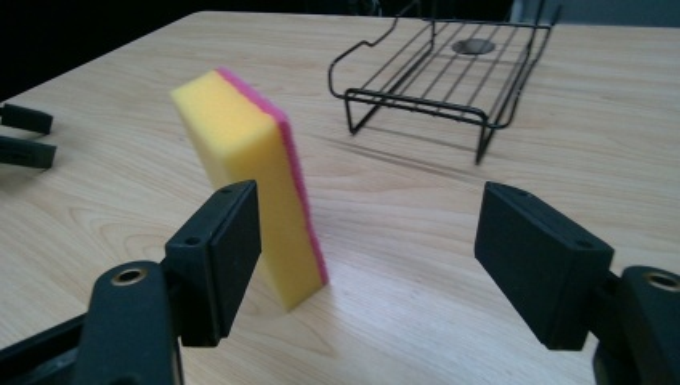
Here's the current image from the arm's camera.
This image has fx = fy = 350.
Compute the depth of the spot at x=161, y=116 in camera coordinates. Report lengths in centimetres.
roughly 38 cm
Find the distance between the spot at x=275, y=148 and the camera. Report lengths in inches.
roughly 5 in
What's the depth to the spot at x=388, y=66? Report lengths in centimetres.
roughly 40 cm
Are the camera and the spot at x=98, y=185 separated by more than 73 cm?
no
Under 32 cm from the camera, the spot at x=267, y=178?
yes
